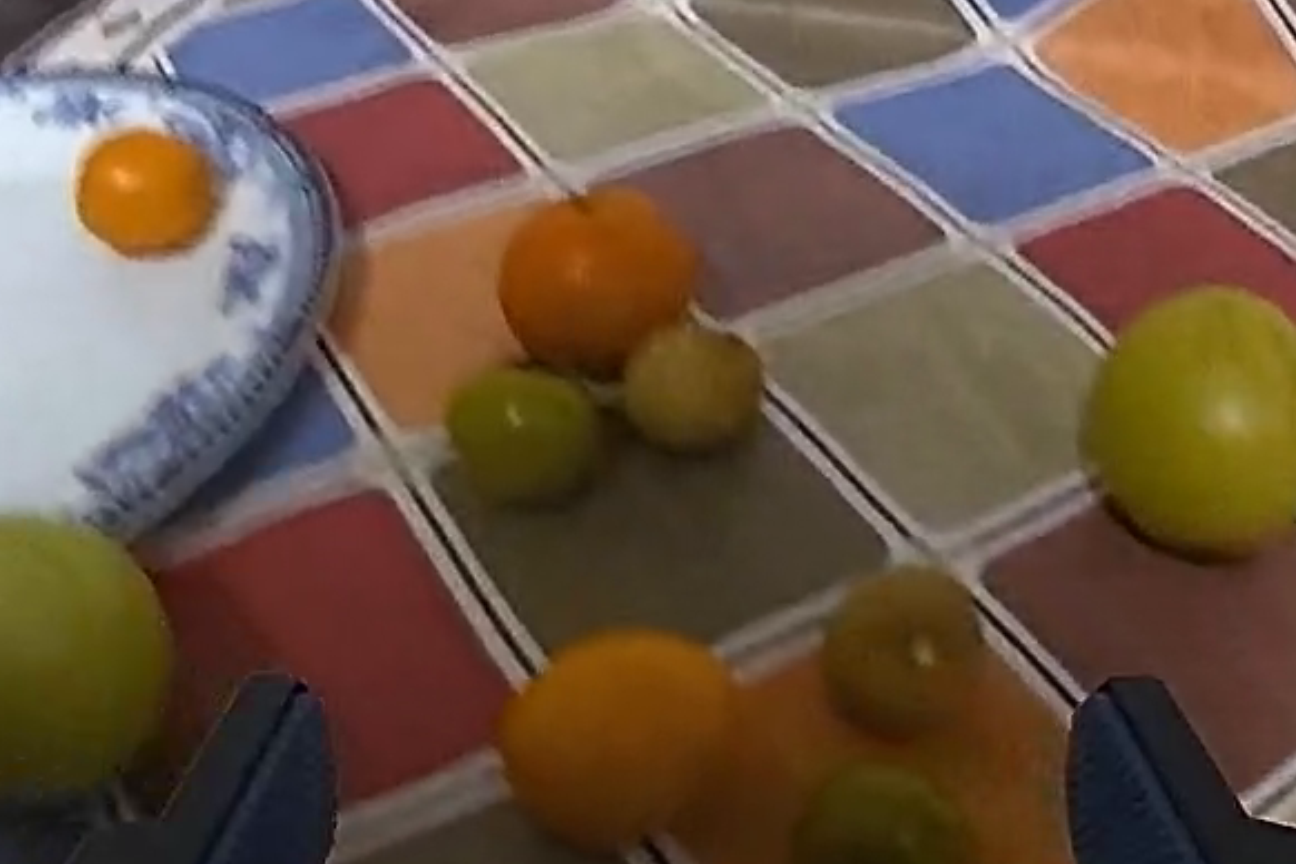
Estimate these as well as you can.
**Direction check: does moving the large green fruit at (1208, 435) to the orange at (613, 735) mean going left or right in the image?
1: left 2: right**
1

**In terms of width, is the orange at (613, 735) smaller than 1.8cm?
1: Yes 2: No**
2

**To place the large green fruit at (1208, 435) at the orange at (613, 735), would a person move it down or up in the picture?
1: up 2: down**
2

